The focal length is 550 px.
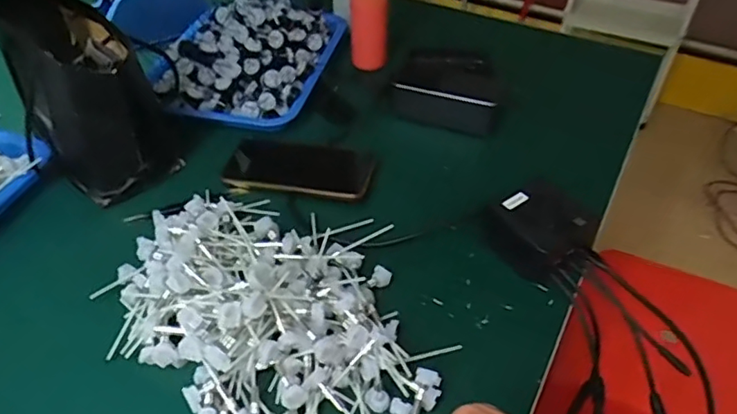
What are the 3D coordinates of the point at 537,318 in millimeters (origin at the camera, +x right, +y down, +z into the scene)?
(153, 101, 500)

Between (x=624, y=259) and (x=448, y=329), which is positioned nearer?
(x=448, y=329)

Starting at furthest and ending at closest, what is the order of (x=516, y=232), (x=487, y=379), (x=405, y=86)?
1. (x=405, y=86)
2. (x=516, y=232)
3. (x=487, y=379)

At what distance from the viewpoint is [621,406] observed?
73.2 cm

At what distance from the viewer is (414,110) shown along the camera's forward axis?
687 mm

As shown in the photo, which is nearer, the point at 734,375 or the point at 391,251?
the point at 391,251

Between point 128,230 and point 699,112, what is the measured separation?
2436 mm

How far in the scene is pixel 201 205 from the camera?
567mm

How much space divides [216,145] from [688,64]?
2257mm

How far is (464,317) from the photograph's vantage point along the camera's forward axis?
1.626 ft

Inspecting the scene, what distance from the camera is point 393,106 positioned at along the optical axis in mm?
690

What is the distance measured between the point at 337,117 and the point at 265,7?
19.7 cm

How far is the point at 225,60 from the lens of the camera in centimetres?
68.5

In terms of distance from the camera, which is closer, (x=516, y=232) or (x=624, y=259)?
(x=516, y=232)

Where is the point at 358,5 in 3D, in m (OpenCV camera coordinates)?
(-0.013, -0.265, 0.724)

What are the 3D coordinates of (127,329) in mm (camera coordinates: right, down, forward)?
(-206, 105, 473)

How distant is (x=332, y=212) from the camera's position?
0.586 metres

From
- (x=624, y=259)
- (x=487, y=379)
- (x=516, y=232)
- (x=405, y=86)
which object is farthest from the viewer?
(x=624, y=259)

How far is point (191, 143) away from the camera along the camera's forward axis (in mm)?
648

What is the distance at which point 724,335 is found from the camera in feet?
3.047

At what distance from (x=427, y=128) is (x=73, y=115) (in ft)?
1.292

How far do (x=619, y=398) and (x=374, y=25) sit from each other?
59.2cm

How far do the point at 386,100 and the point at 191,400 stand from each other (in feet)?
1.377
